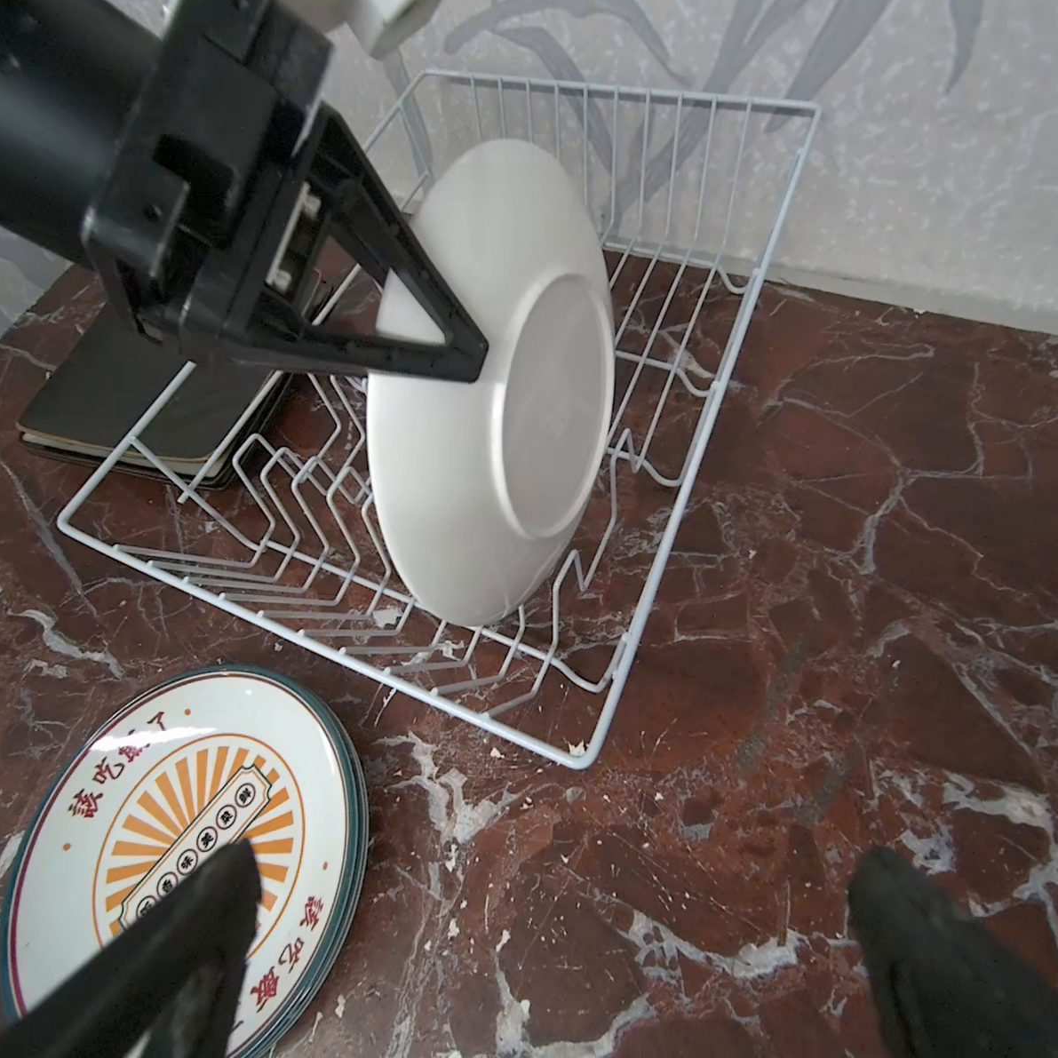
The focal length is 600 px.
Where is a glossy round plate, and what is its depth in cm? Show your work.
Pixel: (499, 388)
Edge pixels: (432, 613), (556, 158)
Size in the image = √((556 - 432)² + (613 - 158)²) = 472 px
Real size ≈ 18.9 cm
Depth = focal length × real size / size in the image = 600 × 18.9 / 472 = 24.0 cm
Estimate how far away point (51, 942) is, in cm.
33.1
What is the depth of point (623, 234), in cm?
58.2
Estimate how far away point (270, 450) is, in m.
0.47
